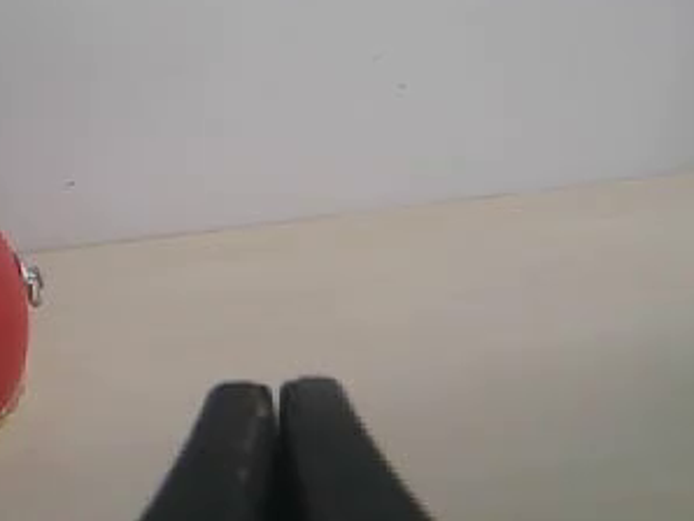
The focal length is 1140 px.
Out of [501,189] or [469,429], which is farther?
[501,189]

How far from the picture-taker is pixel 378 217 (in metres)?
0.709

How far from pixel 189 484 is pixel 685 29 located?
64.5 centimetres

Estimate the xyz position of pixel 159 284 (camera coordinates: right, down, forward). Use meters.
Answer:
(-0.107, 0.014, 0.656)

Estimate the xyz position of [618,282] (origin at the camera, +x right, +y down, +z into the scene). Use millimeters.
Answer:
(140, 10, 615)

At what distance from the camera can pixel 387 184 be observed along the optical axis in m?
0.714

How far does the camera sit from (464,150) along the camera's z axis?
0.708 m

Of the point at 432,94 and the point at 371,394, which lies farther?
the point at 432,94

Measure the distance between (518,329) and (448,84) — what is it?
17.5 cm

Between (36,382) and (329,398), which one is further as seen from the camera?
(36,382)

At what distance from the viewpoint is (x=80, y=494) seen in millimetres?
491

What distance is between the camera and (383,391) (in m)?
0.540

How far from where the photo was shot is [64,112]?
0.666 m

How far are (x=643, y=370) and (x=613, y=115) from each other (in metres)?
0.219

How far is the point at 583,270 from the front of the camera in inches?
24.73

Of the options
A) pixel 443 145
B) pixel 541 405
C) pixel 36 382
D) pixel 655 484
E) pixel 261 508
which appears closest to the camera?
pixel 261 508

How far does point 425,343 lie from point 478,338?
2.6cm

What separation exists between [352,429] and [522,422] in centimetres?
41.8

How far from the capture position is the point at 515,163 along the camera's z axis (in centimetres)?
71.7

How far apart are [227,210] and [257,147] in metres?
0.047

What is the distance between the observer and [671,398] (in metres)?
0.520

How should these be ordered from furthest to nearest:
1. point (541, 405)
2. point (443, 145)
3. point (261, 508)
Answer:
point (443, 145) → point (541, 405) → point (261, 508)

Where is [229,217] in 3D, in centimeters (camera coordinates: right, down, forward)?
(-7.3, -2.7, 71.4)
